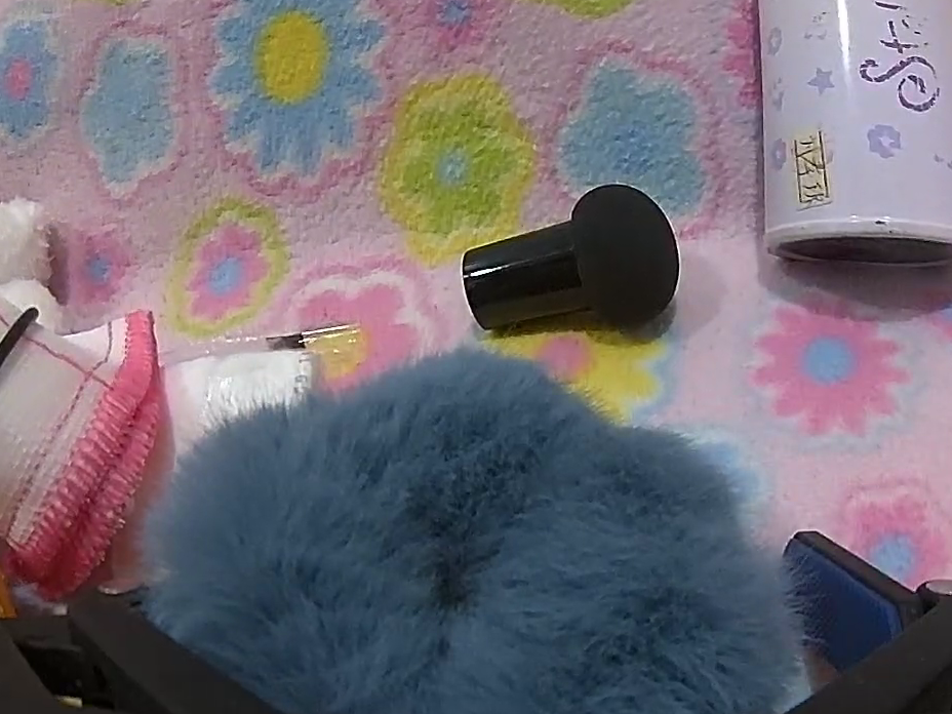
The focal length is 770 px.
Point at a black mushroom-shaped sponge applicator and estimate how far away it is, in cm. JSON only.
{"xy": [571, 272], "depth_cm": 19.6}
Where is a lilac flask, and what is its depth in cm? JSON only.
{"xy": [864, 0], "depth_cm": 17.3}
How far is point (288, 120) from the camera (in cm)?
23.4
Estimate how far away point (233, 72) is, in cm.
23.0
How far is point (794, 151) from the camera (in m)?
0.19
